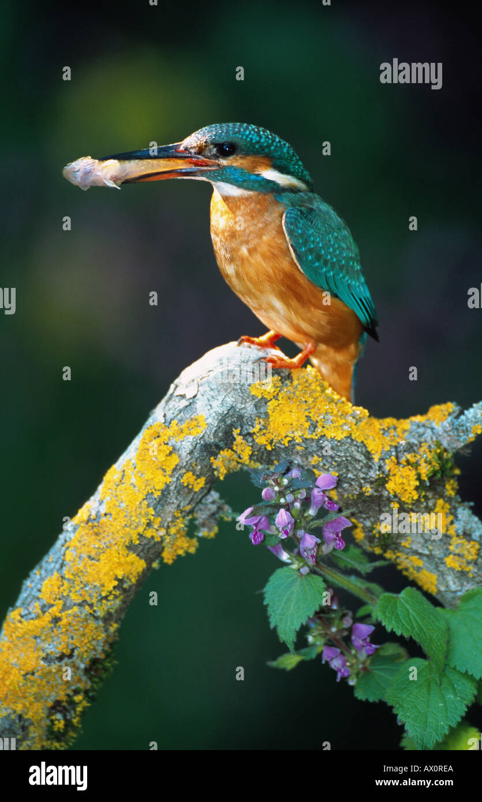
Operator: For this image, determine the depth of the kingfisher. Answer in inches.
Robot: 15.0
Operator: Estimate depth: point <198, 394>. Answer in inches.
Robot: 14.0
Operator: In this picture, how far from the camera is point <37, 659> in inches?
Robot: 13.8
Operator: Point <430, 679> is it farther from camera than point <301, 193>?
Robot: Nope.
Operator: Tell me how far it is between the kingfisher @ <268, 240> and point <37, 659>. Answer in inches.
Robot: 6.4
Operator: Distance from point <198, 394> to point <301, 193> in inches?
Robot: 3.5
